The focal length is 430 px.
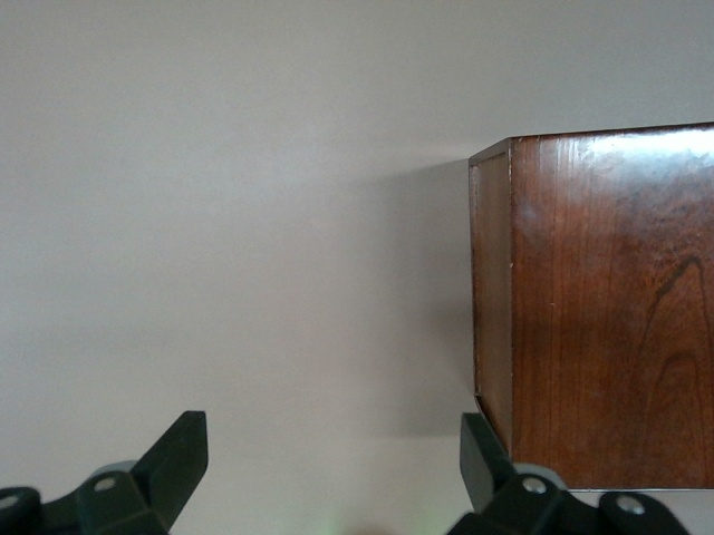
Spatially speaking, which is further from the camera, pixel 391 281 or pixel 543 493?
pixel 391 281

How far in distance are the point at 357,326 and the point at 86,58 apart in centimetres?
53.4

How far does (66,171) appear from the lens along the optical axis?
0.626m

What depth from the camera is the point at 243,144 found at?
60.0 cm

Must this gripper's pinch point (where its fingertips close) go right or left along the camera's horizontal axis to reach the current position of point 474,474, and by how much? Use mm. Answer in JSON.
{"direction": "right", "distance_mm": 46}

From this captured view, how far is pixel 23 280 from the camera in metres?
0.661

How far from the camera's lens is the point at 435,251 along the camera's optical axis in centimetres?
60.4

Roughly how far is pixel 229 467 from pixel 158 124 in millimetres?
533

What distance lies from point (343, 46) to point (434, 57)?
0.121 meters

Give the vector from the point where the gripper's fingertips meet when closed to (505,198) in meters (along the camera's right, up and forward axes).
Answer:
(0.144, 0.130, 0.232)

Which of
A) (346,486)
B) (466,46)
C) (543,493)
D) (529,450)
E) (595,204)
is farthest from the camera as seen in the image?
(346,486)

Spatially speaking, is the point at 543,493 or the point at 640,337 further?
the point at 640,337

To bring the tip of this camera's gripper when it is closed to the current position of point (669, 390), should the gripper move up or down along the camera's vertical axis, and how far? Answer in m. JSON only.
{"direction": "down", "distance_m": 0.048}

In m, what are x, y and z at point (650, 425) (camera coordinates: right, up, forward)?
(0.274, -0.145, 0.405)

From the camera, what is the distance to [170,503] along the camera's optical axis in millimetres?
124

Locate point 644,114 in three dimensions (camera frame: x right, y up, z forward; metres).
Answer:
(0.366, 0.204, 0.552)

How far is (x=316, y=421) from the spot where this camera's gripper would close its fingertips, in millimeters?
529

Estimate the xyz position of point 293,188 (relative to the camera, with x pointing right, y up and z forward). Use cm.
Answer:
(-9.3, 11.7, 60.5)

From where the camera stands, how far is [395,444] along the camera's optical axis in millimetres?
659

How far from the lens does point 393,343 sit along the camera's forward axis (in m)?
0.632

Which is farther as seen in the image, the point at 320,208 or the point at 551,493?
the point at 320,208

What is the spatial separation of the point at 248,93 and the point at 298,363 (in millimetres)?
392

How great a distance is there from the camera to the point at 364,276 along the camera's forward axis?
0.618 m

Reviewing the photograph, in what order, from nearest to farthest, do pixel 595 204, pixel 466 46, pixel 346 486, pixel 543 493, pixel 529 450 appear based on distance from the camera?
pixel 543 493, pixel 595 204, pixel 529 450, pixel 466 46, pixel 346 486

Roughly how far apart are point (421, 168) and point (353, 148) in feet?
0.317

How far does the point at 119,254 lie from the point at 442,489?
60.7 centimetres

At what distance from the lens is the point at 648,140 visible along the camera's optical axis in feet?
1.195
